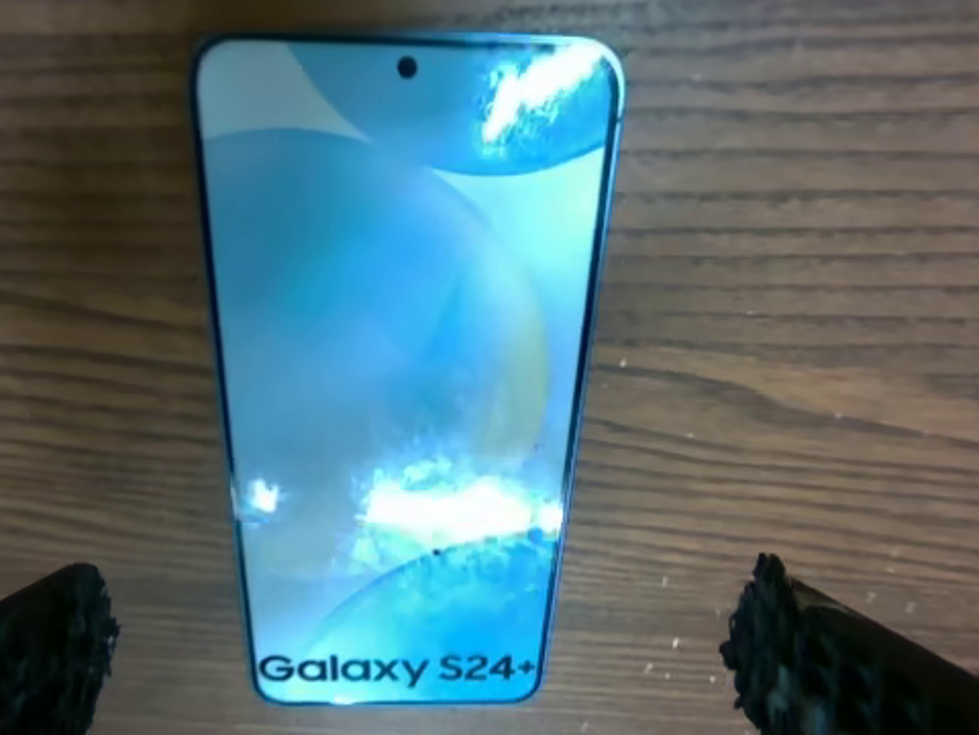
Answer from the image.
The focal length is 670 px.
For the tool tip to get to the phone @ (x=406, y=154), move it 0.004 m to the left, 0.054 m up and 0.054 m forward.
